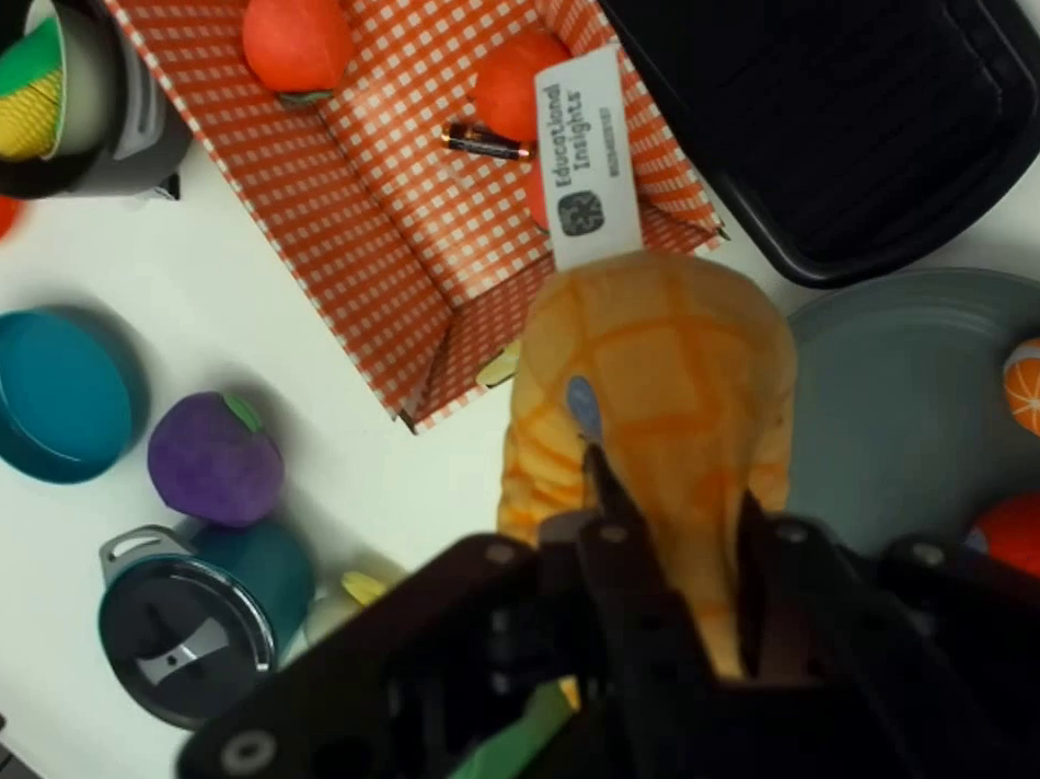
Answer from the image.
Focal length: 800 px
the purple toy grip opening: 0.072 metres.
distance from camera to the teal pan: 0.524 metres.
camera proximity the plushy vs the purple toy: The plushy.
